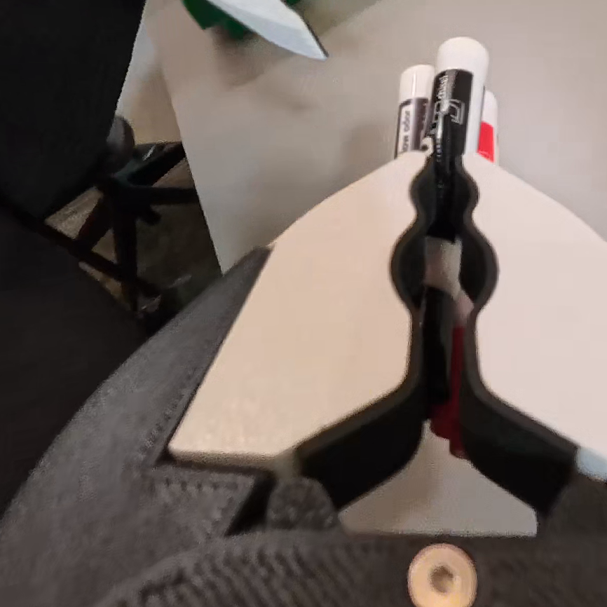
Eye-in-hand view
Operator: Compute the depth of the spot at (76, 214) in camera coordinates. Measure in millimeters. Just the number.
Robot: 1998
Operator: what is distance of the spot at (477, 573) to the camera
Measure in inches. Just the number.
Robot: 2.2
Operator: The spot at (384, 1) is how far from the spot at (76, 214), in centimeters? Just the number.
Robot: 170.8
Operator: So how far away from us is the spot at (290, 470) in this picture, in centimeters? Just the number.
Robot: 7.1
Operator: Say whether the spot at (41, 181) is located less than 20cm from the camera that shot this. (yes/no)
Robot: No
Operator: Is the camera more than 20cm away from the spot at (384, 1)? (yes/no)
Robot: Yes
